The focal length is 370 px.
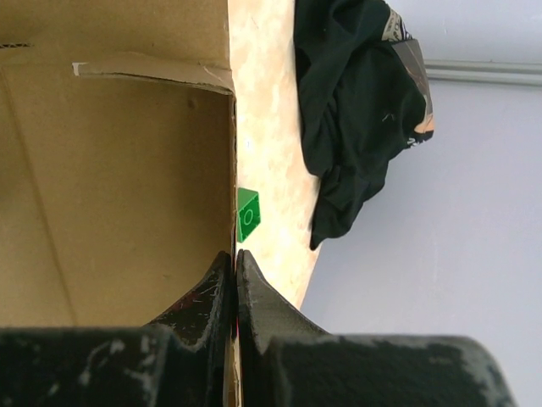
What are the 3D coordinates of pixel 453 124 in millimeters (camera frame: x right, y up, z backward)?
(313, 137, -653)

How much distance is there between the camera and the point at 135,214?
16.0 cm

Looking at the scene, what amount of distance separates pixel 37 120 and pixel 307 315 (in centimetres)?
55.9

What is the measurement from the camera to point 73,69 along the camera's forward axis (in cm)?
13.3

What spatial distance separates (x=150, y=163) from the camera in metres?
0.150

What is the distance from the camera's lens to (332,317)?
61.4 centimetres

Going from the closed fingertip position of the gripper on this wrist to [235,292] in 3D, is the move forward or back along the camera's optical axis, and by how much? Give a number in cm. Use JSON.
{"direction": "back", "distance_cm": 4.6}

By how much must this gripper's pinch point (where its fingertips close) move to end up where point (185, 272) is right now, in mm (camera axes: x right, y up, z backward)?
(-26, -11, -23)

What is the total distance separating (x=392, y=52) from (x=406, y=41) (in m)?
0.054

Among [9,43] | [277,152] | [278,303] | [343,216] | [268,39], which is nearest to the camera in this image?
[278,303]

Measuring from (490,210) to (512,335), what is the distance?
18.2 cm

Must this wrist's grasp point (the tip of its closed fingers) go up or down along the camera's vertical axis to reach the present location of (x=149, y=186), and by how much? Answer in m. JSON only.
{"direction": "up", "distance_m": 0.029}

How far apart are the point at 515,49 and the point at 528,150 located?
6.35 inches

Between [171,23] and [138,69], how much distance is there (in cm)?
2.0

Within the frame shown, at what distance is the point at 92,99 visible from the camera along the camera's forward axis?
5.47 inches

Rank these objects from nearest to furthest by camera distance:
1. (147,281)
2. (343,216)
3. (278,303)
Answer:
1. (278,303)
2. (147,281)
3. (343,216)

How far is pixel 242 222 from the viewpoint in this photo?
0.960 feet

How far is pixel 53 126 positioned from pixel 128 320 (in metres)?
0.102

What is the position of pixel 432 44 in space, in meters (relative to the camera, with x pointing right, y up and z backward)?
(0.276, 0.273, -0.648)

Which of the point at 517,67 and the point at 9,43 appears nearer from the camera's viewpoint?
the point at 9,43

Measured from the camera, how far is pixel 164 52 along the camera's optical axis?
12.7 centimetres

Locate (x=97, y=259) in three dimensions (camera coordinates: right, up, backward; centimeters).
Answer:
(-8.3, -2.7, -16.9)

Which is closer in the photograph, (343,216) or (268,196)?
(268,196)

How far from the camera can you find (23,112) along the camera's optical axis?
139mm

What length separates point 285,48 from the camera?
335 millimetres

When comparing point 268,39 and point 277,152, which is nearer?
point 268,39

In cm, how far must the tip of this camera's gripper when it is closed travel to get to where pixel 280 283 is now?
32.6
